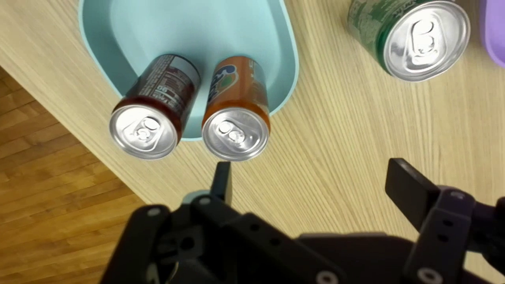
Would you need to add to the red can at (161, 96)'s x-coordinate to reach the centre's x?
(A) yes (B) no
A
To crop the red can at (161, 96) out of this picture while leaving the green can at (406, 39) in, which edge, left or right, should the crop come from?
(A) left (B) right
A
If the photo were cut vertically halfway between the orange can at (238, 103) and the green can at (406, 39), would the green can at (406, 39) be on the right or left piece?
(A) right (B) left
A
